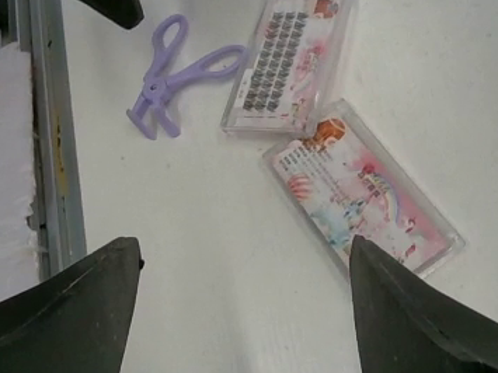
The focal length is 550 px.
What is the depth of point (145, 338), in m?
0.340
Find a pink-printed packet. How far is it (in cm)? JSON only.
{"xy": [342, 180], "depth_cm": 32.0}
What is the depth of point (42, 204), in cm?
40.1
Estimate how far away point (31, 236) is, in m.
0.388
